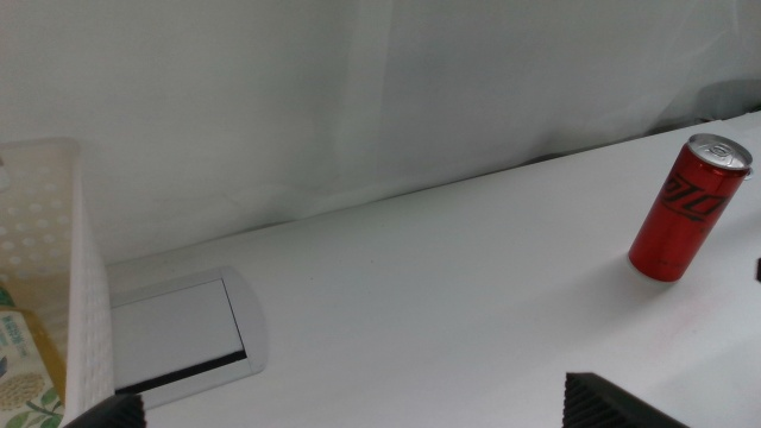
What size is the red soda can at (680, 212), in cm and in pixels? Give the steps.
Physical size ≈ 13.5 cm
Edges: (641, 271), (730, 140)
Size in pixels = sqrt((730 - 641)^2 + (271 - 140)^2) = 158 px
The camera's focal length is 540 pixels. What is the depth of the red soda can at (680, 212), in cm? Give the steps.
Depth = focal length * physical size / size in pixels = 540 * 13.5 / 158 = 46.1 cm
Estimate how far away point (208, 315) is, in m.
0.47
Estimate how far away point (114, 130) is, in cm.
41.3
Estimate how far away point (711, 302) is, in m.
0.48
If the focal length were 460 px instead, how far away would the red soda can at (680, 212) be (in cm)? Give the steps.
Depth = focal length * physical size / size in pixels = 460 * 13.5 / 158 = 39.3 cm
